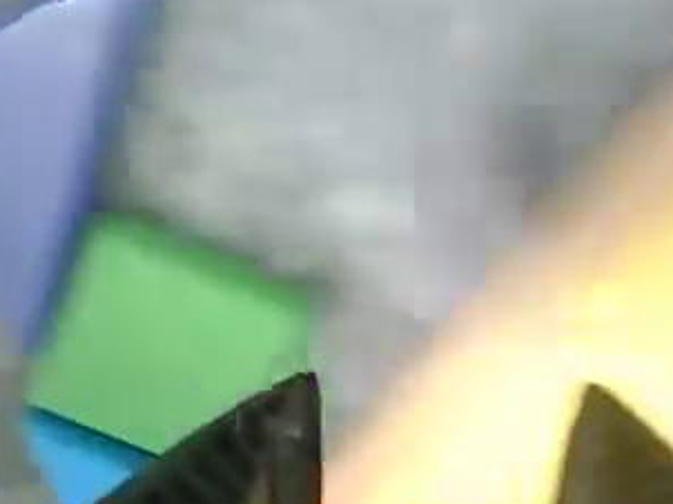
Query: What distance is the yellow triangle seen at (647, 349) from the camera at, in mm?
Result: Roughly 169 millimeters from the viewpoint.
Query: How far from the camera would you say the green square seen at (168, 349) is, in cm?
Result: It's 17 centimeters away.
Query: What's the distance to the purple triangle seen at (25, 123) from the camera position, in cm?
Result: Estimated at 16 centimeters.
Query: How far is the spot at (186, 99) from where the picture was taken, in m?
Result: Roughly 0.17 meters from the viewpoint.
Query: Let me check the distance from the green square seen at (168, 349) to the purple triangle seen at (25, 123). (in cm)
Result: It comes to 4 centimeters.
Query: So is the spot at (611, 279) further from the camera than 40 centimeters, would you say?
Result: Nope
